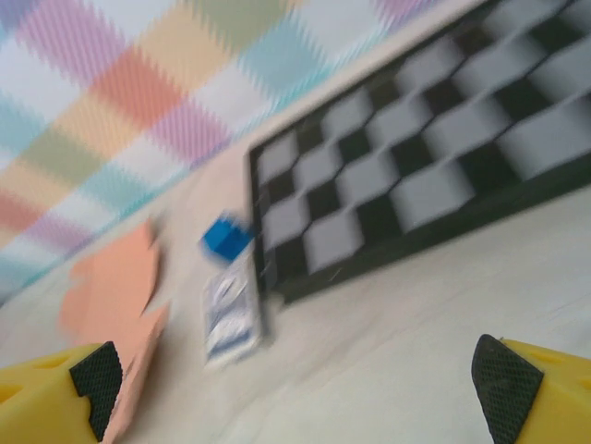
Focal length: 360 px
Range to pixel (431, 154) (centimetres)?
26.8cm
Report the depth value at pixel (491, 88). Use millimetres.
263mm
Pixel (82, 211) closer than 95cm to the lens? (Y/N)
Y
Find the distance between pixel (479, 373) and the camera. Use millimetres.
90mm
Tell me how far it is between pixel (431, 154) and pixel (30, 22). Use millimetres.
442mm
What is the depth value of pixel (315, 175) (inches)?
13.0in
